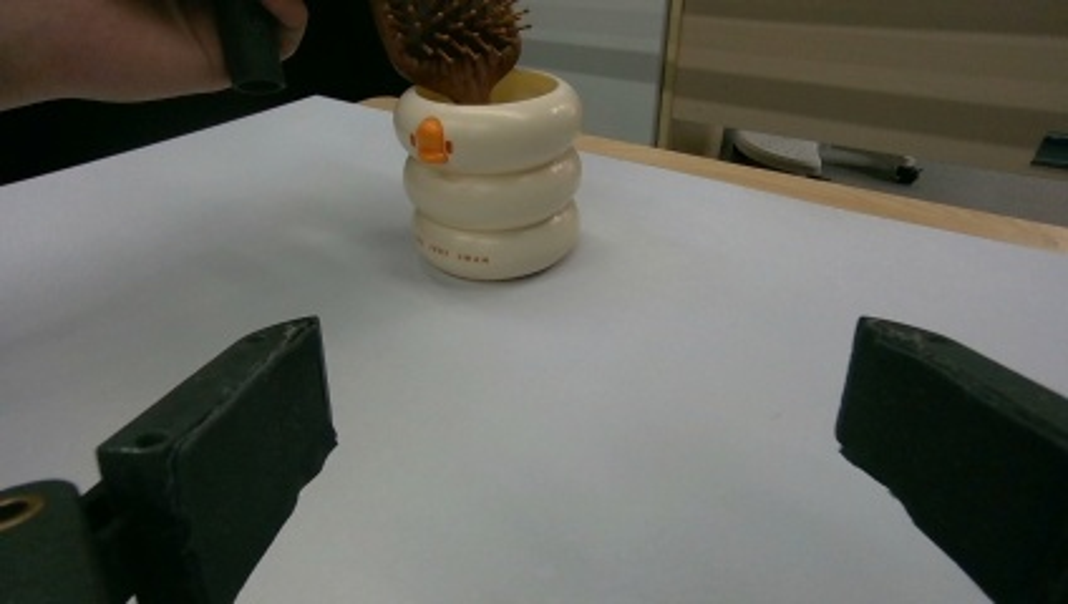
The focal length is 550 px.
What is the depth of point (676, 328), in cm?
27.9
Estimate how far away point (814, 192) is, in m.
0.44
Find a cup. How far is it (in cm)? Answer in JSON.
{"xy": [497, 190], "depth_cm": 28.2}
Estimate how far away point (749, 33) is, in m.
1.28
